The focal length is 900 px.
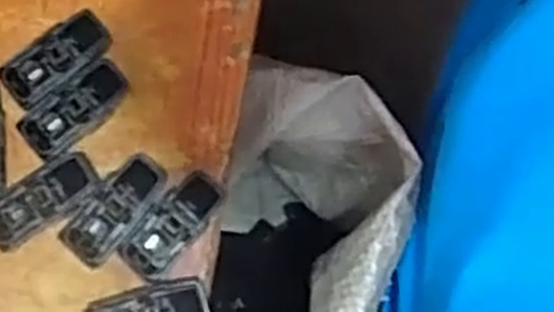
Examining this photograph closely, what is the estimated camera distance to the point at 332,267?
0.46 meters

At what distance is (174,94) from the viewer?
1.323 ft

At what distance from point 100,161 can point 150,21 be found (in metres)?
0.07

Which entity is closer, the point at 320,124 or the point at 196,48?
the point at 196,48

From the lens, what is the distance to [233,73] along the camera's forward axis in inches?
16.09

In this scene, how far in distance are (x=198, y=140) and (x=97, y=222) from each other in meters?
0.06

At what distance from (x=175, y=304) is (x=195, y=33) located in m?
0.12

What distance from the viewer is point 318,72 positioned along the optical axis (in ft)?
1.56

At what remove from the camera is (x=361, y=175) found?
0.53m

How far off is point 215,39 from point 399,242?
0.431 ft

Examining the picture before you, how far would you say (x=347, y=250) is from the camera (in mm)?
453

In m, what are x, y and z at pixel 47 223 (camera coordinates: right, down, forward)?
(-0.096, 0.029, 0.372)

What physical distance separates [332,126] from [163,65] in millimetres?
120

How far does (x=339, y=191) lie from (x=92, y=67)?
0.22m

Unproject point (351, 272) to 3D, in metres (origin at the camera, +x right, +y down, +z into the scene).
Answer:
(0.035, 0.055, 0.443)

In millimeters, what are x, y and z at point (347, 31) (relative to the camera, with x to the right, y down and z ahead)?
(39, -69, 503)

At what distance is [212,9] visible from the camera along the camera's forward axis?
0.41 meters

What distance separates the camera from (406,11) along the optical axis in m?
0.52

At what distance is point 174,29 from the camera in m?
0.41

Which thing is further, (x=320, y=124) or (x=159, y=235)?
(x=320, y=124)
